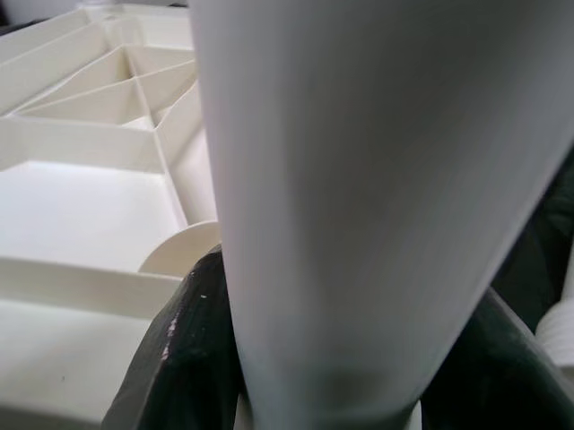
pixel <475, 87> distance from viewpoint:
4.1 cm
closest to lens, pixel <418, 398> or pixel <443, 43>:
pixel <443, 43>
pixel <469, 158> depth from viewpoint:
4.5 cm
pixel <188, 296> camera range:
6.2 cm
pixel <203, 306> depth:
6.0 cm
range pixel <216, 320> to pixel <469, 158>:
4.4 cm
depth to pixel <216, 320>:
5.9 cm
